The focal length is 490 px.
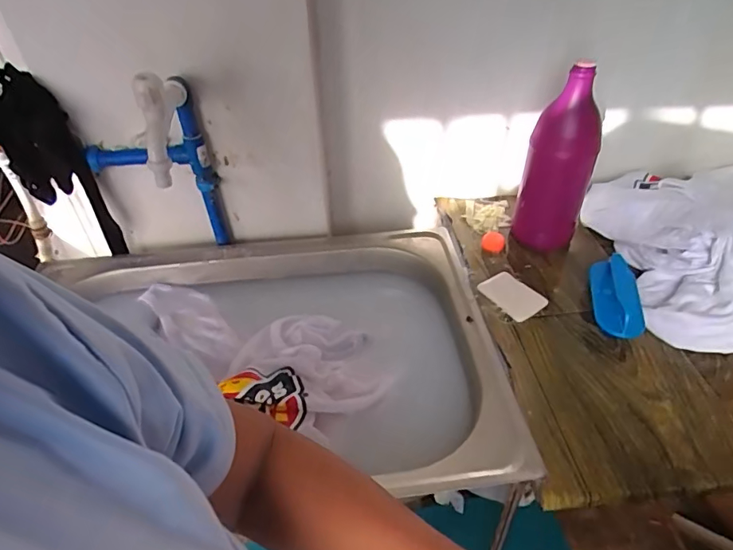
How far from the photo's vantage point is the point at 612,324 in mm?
546

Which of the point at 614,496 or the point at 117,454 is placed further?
the point at 614,496

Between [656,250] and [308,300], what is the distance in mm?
477

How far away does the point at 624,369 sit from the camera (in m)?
0.538

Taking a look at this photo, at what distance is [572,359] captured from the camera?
21.48 inches

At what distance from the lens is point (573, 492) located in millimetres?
437

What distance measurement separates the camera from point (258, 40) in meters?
0.554

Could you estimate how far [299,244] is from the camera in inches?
28.63

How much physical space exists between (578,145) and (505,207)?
176 mm

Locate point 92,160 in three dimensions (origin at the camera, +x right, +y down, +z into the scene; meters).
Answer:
(-0.355, -0.148, 0.631)

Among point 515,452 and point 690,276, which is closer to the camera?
point 515,452

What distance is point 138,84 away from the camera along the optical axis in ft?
1.526

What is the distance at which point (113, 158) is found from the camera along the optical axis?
62.6cm

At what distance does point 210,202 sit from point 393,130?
30.5cm

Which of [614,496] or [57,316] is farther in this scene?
[614,496]

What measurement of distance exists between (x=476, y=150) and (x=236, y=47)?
426mm

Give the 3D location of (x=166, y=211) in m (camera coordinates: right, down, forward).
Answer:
(-0.289, -0.091, 0.699)

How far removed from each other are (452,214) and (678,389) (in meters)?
0.386

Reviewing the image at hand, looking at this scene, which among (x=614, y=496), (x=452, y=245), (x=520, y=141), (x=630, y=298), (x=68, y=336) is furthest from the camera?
(x=520, y=141)

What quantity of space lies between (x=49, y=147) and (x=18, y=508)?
596 mm

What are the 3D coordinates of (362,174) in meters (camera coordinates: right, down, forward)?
(-0.008, -0.173, 0.833)

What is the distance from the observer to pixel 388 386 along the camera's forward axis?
0.573m

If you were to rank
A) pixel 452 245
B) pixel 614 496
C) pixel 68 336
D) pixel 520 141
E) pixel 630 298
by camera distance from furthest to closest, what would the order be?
pixel 520 141
pixel 452 245
pixel 630 298
pixel 614 496
pixel 68 336
